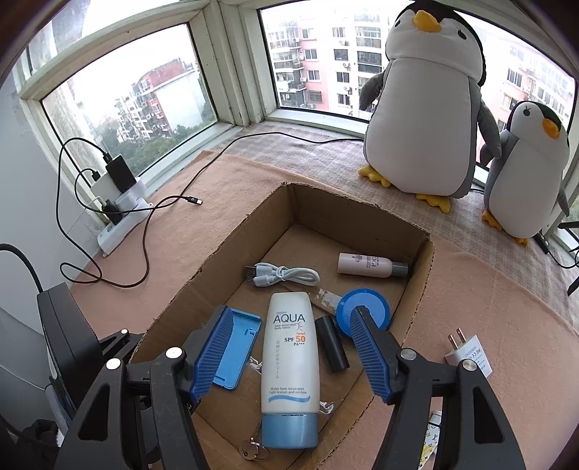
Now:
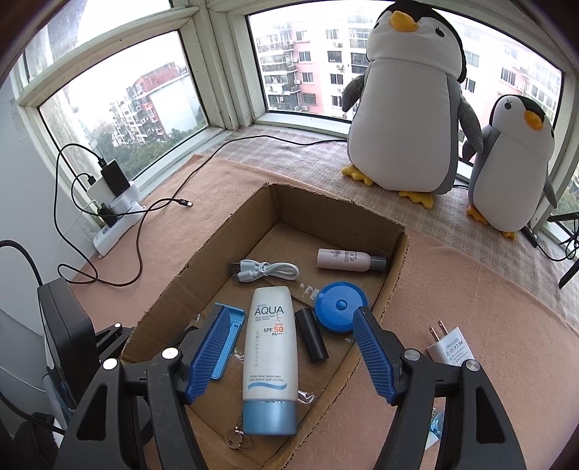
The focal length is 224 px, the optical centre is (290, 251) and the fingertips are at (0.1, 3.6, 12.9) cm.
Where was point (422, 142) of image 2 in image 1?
[442, 145]
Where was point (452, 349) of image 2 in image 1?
[470, 357]
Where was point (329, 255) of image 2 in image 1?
[350, 260]
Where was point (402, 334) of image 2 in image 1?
[421, 341]
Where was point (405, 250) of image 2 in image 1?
[430, 257]
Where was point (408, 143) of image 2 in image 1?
[428, 145]
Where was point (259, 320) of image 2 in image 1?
[279, 328]
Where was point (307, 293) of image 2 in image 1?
[327, 299]
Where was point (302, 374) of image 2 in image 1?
[322, 384]
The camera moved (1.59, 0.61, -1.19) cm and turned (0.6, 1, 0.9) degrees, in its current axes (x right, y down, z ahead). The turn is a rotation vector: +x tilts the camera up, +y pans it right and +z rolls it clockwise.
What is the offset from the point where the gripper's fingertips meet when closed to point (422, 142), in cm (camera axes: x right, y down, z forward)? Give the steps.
Match in image 1: (442, 145)
Lens distortion: too large to triangulate
Depth by eye: about 22.6 cm
Right of the camera: about 16.9 cm
Down from the camera: about -14.0 cm
Offset = (right, down, depth) - fingertips = (16.9, -14.0, 22.6) - (0.1, 3.6, 12.9) = (16.8, -17.6, 9.7) cm
Would the fingertips close on that exact spot? no
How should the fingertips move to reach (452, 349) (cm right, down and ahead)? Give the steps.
Match in image 1: (470, 357)
Lens distortion: too large to triangulate
Depth by eye: about 15.1 cm
Right of the camera: about 14.8 cm
Down from the camera: about 9.0 cm
Offset = (right, down, depth) - fingertips = (14.8, 9.0, 15.1) - (0.1, 3.6, 12.9) = (14.7, 5.4, 2.2) cm
Would the fingertips close on that exact spot? no
